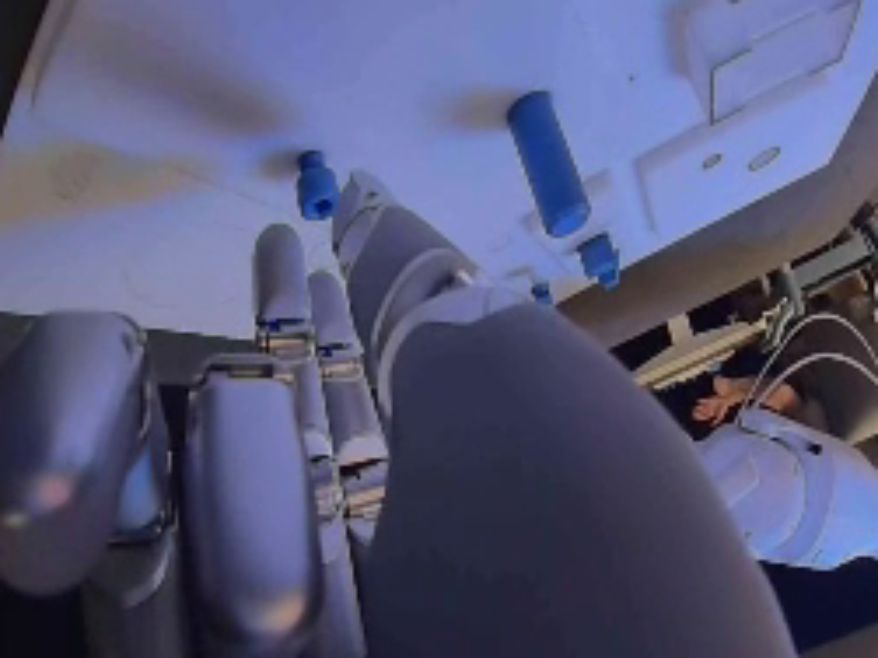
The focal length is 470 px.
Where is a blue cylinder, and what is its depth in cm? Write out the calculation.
Location: (543, 145)
Edges: (525, 99), (572, 231)
Size in the image = √((572 − 525)² + (231 − 99)²) = 140 px
Actual size ≈ 4.1 cm
Depth = focal length × actual size / size in the image = 470 × 4.1 / 140 = 13.8 cm
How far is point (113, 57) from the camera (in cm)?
9.5
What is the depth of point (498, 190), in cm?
21.9
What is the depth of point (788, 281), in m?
1.175
